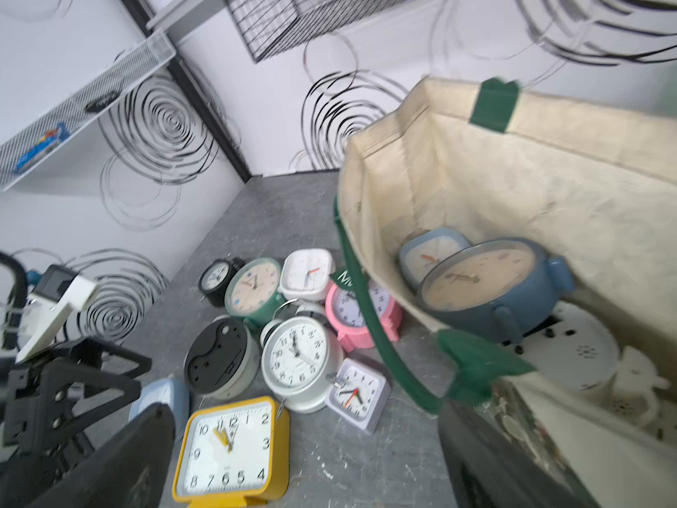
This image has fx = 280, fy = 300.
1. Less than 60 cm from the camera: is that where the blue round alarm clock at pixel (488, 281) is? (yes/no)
yes
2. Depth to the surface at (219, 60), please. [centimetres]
69.0
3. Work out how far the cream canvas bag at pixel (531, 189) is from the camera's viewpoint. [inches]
11.0
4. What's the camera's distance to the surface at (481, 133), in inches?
11.8
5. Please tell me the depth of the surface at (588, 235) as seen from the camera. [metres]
0.252
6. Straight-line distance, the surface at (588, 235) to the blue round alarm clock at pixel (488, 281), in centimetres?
8.3
